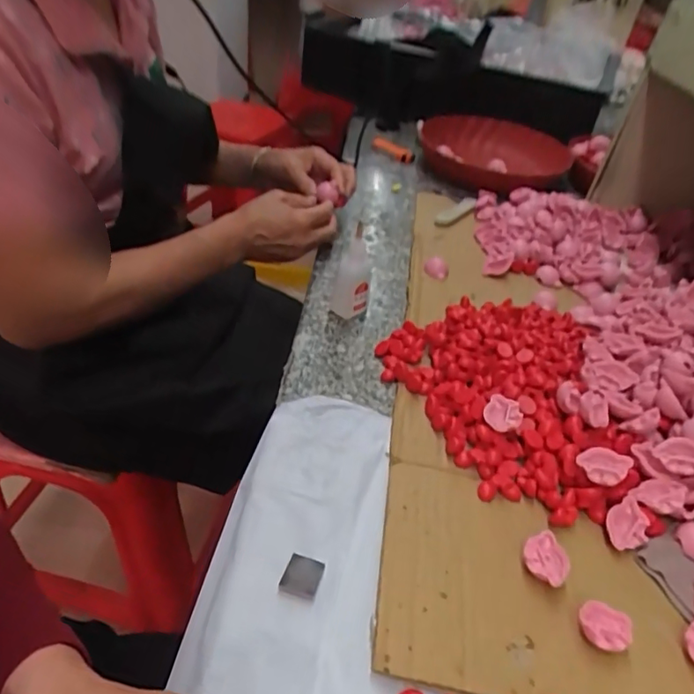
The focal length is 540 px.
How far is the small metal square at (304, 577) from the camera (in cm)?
34.3
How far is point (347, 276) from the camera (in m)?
0.528
